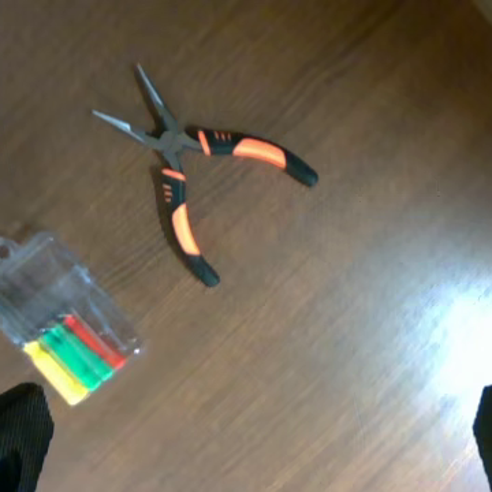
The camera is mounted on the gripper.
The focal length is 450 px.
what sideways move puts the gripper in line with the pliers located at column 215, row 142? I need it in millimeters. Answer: Left 35 mm.
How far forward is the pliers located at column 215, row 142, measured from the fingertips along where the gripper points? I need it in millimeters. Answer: 248 mm.
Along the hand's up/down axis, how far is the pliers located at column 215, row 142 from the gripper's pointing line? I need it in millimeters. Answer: Up 5 mm.
